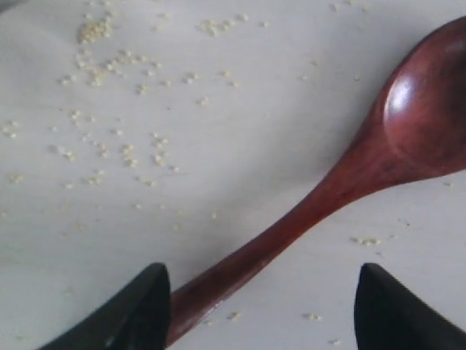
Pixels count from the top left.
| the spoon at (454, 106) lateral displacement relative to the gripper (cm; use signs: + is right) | 5.7 |
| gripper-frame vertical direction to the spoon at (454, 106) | up |
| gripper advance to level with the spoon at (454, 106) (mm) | 22 |
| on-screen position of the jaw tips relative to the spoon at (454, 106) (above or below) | below |
